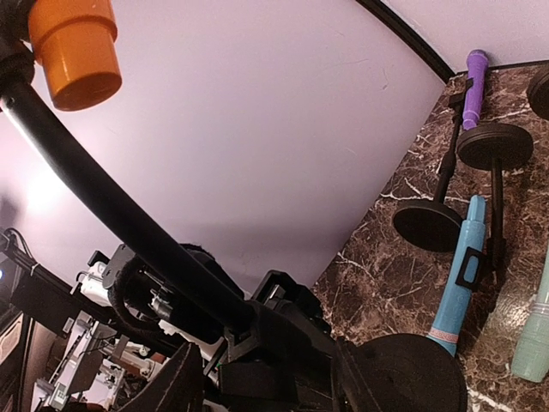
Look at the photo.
Aiming the tool tip at the black stand at <496, 148> without moving forward requires 11.1 inches right and 1.2 inches up.
The axial distance from the jaws to the black stand at <496, 148> is 8.9 inches.
